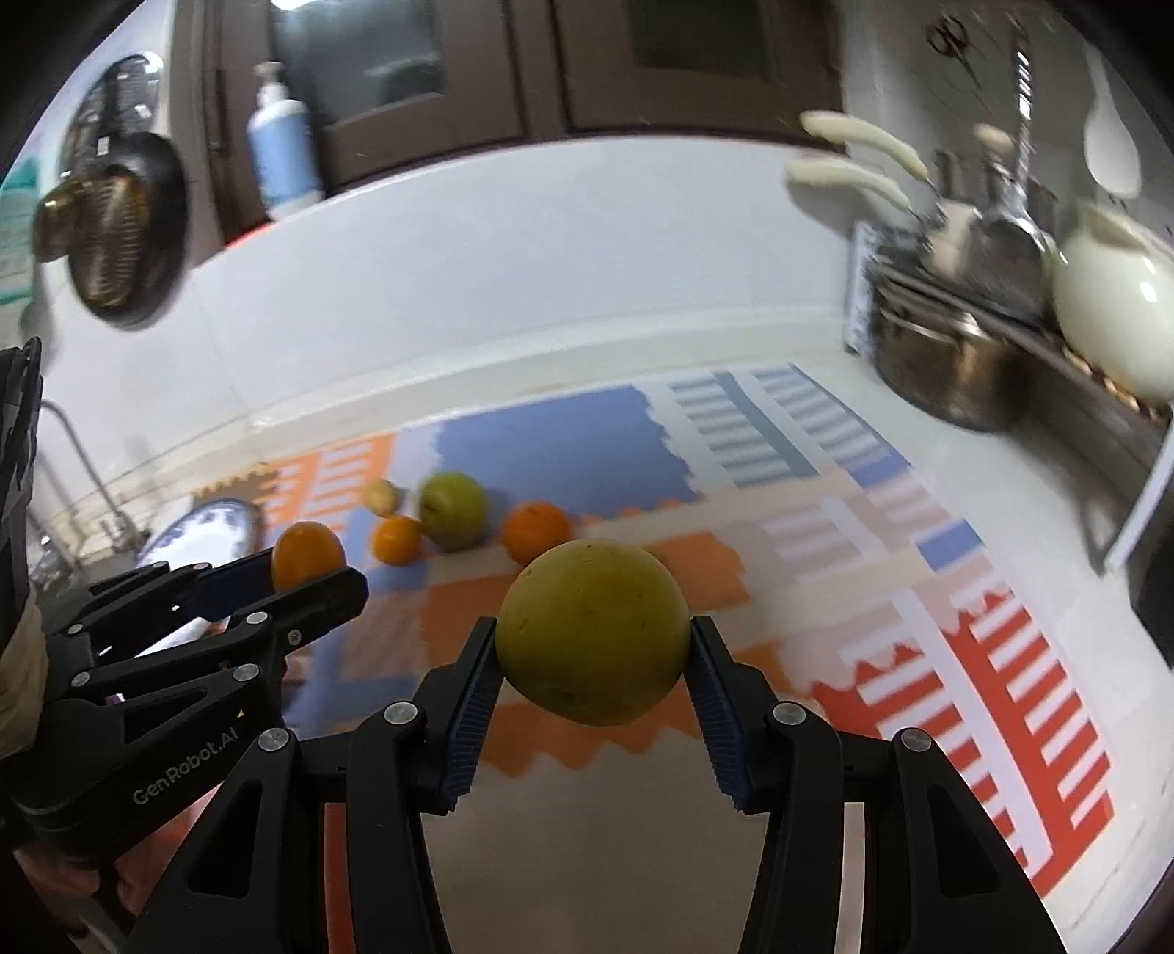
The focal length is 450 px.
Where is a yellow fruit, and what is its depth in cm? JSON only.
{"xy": [593, 624], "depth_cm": 9.6}
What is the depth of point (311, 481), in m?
0.372
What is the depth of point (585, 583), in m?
0.101
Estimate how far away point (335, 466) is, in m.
0.383
